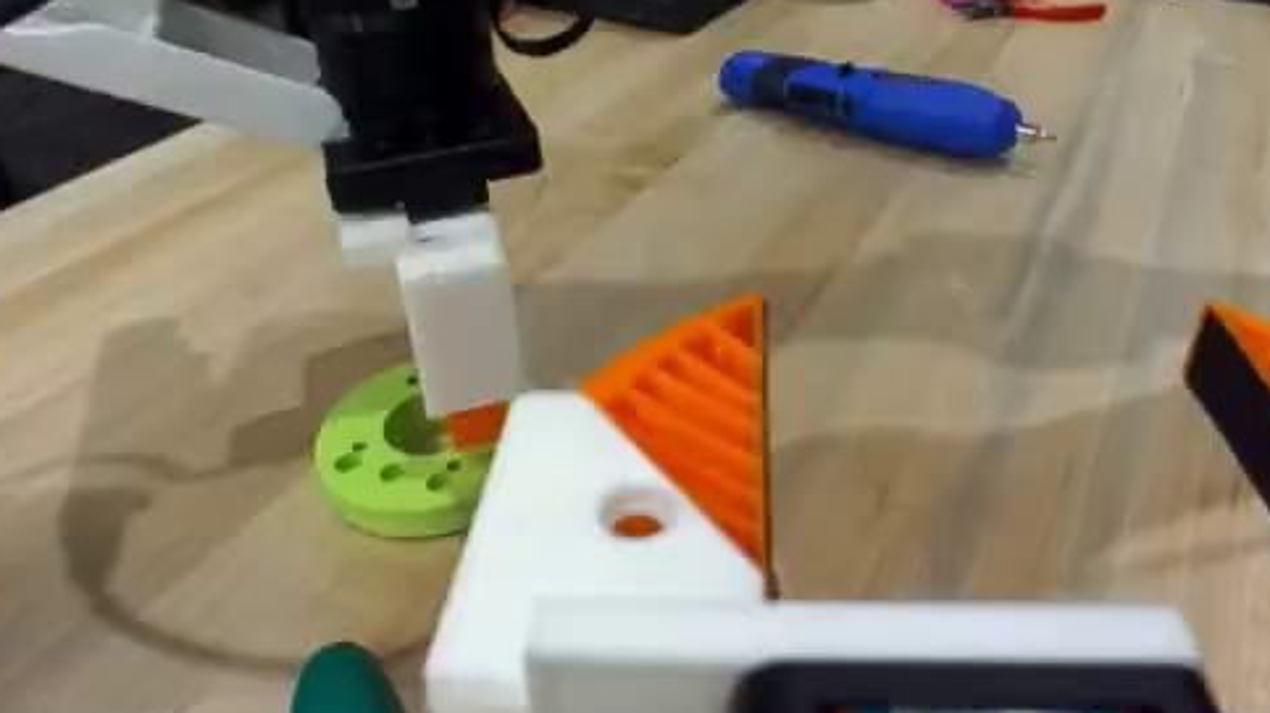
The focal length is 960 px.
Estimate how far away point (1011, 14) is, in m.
0.838
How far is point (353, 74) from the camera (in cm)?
29.8
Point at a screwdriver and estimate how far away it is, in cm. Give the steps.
Pixel: (940, 117)
Edges: (722, 72), (1052, 138)
Apparent span = sqrt((1052 - 722)^2 + (138 - 72)^2) = 337 px
Actual span: about 22.4 cm
Distance = focal length * actual span / apparent span = 960 * 22.4 / 337 = 63.8 cm
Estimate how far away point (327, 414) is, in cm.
41.0
